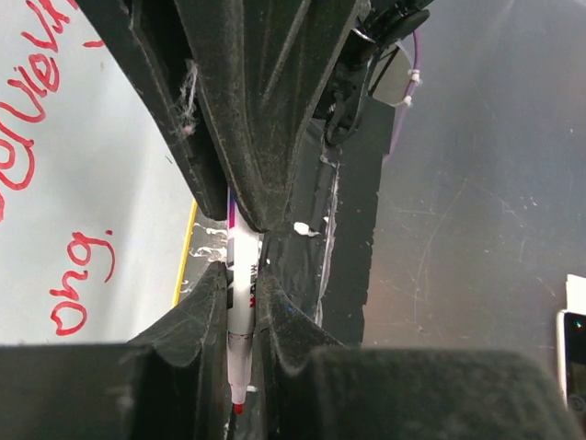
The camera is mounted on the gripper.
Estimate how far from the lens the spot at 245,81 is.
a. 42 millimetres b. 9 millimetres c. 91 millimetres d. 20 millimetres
c. 91 millimetres
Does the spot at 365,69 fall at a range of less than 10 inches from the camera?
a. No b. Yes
a. No
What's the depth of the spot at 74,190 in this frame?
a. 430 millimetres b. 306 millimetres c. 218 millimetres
c. 218 millimetres
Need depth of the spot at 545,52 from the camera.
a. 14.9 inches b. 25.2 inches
b. 25.2 inches
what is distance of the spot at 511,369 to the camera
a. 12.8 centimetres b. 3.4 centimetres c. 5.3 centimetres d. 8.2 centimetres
b. 3.4 centimetres
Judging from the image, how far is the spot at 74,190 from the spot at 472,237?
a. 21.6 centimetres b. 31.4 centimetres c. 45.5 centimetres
c. 45.5 centimetres
